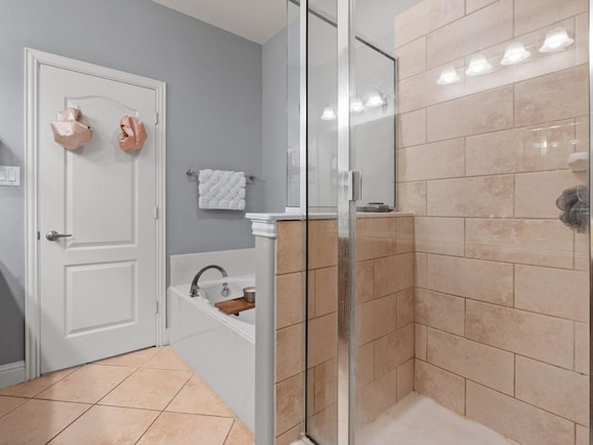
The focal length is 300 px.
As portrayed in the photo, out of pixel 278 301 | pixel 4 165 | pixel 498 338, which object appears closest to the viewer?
pixel 278 301

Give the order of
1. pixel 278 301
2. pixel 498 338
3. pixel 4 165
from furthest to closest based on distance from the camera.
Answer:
pixel 4 165 > pixel 498 338 > pixel 278 301

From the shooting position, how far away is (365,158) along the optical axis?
1374 mm

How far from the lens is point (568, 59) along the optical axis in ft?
3.61

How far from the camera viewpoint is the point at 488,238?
1411 mm

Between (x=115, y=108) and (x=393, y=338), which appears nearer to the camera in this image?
(x=393, y=338)

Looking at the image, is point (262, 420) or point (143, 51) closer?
point (262, 420)

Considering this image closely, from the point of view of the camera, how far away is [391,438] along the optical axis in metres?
1.36

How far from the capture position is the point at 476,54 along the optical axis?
55.3 inches

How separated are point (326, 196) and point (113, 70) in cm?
189

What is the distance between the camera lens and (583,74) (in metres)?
0.99

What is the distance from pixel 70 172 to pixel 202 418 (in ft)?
5.65

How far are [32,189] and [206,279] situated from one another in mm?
1306

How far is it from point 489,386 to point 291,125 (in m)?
1.83

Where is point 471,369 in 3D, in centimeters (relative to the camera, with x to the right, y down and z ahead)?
(85, 71, 151)

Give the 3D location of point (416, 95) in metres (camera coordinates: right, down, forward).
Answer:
(0.63, -0.67, 1.63)

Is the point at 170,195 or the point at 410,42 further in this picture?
the point at 170,195

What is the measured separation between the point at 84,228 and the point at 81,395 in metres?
1.02

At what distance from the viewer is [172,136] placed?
7.79 feet

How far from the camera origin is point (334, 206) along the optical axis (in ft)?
4.13

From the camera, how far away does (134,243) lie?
2211mm

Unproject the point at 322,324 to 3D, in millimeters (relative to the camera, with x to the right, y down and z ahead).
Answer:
(106, 423, 1267)

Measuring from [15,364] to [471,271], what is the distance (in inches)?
103
